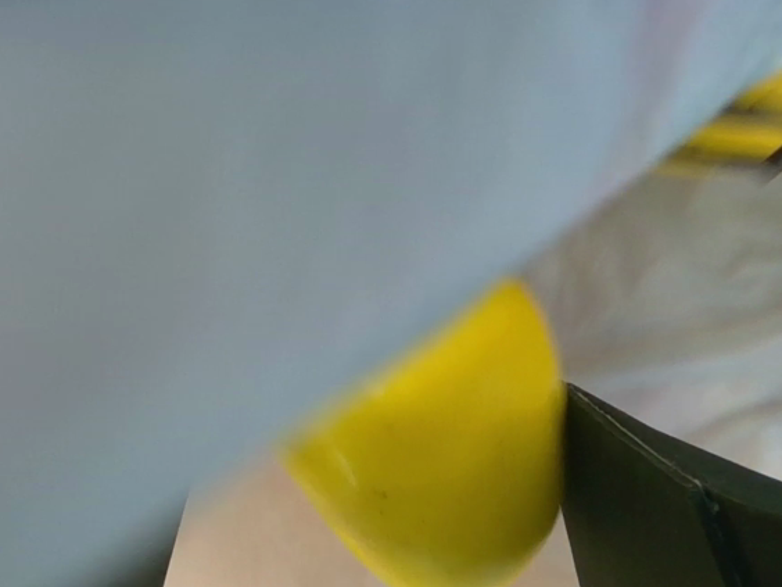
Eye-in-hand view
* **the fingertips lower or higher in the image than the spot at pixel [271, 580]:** Higher.
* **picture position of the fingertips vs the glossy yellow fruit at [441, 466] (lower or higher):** Higher.
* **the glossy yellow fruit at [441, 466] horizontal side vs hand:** Right.
